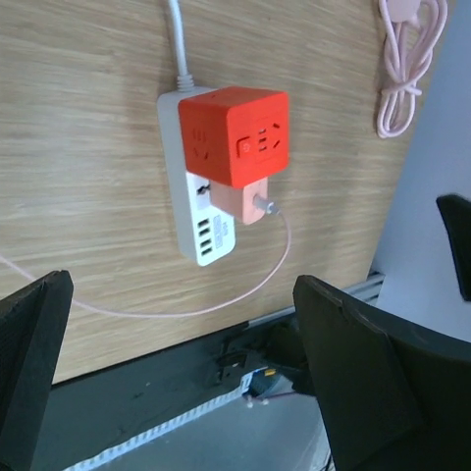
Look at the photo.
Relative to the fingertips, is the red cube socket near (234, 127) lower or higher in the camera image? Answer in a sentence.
The red cube socket near (234, 127) is higher in the camera image.
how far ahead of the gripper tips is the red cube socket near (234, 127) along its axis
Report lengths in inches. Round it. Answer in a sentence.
The forward offset of the red cube socket near (234, 127) from the gripper's fingertips along the approach axis is 5 inches.
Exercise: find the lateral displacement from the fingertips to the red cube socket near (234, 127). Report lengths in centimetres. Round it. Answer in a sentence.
The lateral offset of the red cube socket near (234, 127) from the gripper fingertips is 3 centimetres right.
